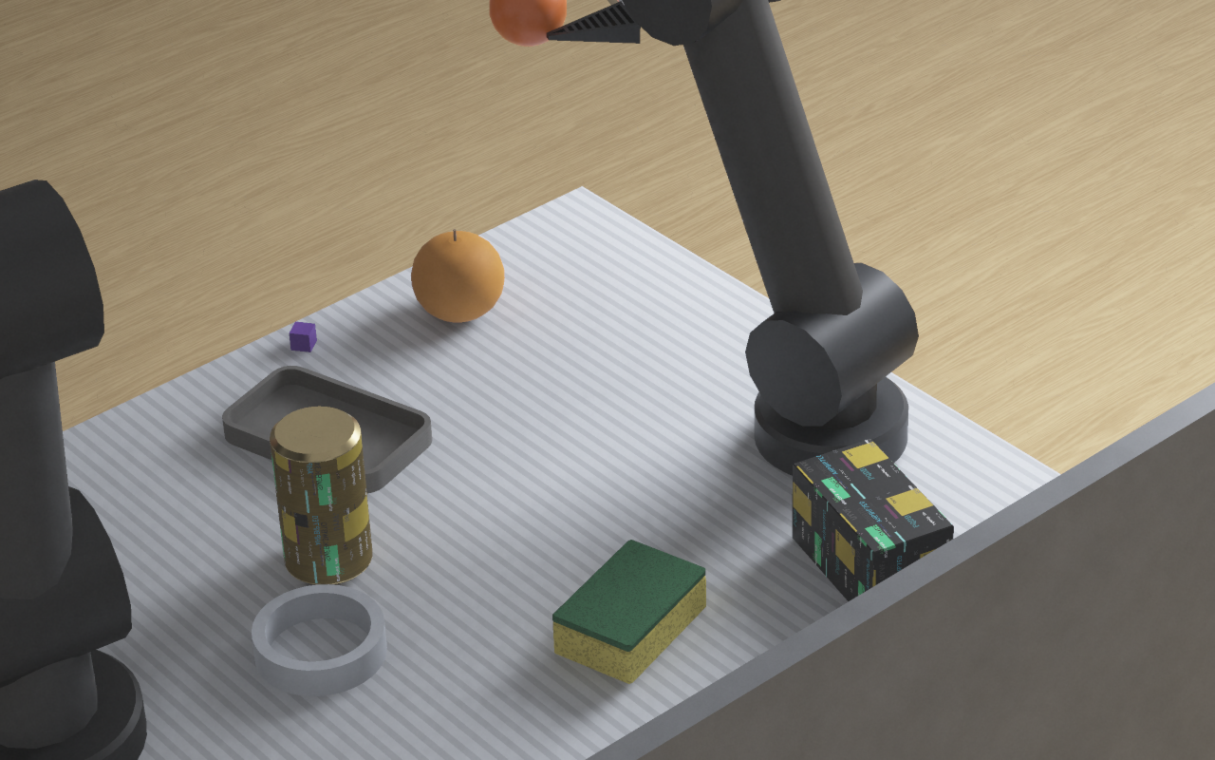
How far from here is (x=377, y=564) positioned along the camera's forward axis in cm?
225.3

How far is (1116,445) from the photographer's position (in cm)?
197.3

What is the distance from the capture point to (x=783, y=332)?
2264 mm

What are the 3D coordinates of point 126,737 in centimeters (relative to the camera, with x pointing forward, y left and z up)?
(205.9, 32.8, -24.4)

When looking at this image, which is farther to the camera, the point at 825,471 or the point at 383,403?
the point at 383,403

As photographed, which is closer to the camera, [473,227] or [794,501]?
[794,501]

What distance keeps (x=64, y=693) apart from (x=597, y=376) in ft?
1.912

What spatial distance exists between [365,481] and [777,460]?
0.317 m

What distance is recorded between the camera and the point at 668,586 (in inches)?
85.19

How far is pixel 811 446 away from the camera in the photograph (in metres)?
2.299

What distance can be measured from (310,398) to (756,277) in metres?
1.498

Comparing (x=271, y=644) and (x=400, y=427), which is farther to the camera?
(x=400, y=427)

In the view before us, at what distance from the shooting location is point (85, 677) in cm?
205.2

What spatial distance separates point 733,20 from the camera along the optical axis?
7.177 feet

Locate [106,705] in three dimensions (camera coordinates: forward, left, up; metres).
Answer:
(2.081, 0.345, -0.224)

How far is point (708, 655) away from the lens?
2158 mm

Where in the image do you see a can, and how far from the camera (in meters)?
[321, 495], 2.181 meters

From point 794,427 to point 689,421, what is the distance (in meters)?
0.105
